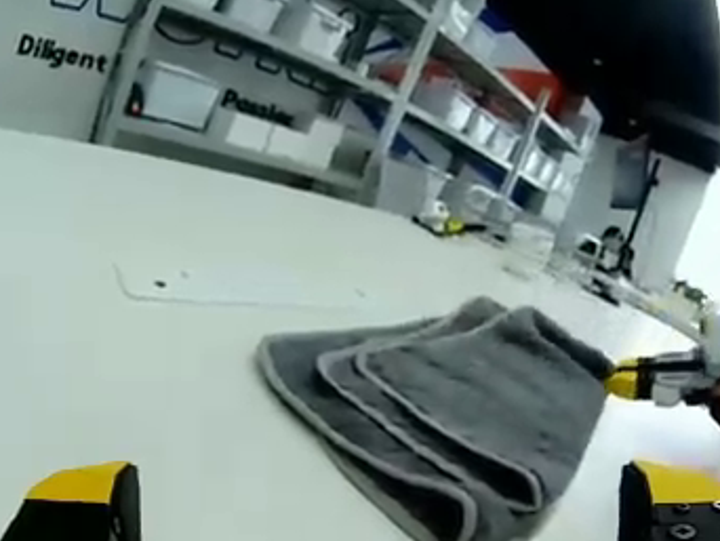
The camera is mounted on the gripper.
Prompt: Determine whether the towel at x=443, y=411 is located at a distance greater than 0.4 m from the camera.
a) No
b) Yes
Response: a)

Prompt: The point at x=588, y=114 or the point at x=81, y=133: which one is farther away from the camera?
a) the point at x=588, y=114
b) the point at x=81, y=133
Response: a)

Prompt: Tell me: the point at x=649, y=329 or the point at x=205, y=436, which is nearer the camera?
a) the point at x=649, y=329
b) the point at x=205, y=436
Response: b)

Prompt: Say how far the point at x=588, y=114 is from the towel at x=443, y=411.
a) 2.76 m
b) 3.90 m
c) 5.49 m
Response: c)

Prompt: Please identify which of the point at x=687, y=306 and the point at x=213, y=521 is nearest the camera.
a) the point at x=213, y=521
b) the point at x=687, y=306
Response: a)

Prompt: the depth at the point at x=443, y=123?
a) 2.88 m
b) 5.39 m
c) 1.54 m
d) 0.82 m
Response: a)

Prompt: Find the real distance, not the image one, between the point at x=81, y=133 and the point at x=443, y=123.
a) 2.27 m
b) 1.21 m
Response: a)

